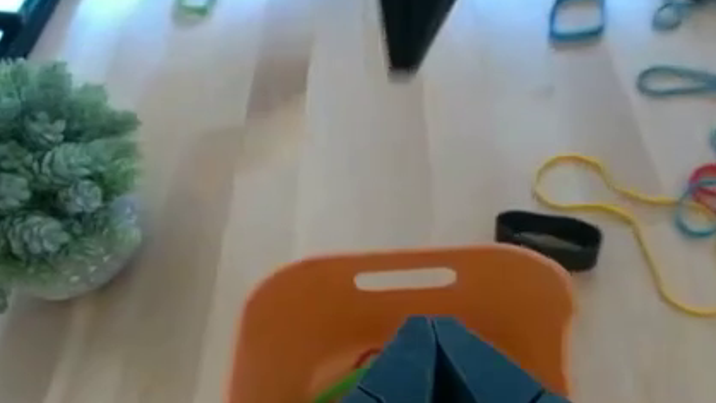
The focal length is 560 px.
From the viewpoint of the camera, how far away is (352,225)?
361mm

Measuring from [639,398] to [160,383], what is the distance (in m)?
0.257

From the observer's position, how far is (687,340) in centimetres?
27.9

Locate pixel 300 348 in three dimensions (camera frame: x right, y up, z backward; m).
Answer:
(-0.029, -0.075, -0.278)

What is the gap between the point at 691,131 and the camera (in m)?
0.366

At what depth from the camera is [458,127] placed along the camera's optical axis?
40.2 centimetres

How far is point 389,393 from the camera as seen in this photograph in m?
0.071

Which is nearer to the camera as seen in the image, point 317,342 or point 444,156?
point 317,342

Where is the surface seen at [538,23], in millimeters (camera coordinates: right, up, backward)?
(147, 144, -462)

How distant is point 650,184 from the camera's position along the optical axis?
0.344 m

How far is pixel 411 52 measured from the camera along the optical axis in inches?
9.35

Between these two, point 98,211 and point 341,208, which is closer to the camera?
point 98,211

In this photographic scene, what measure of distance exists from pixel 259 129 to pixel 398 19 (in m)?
0.225

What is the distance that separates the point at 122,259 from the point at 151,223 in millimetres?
48

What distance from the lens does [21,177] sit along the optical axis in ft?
0.882

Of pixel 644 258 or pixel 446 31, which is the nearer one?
pixel 644 258

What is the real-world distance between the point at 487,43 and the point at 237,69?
211mm
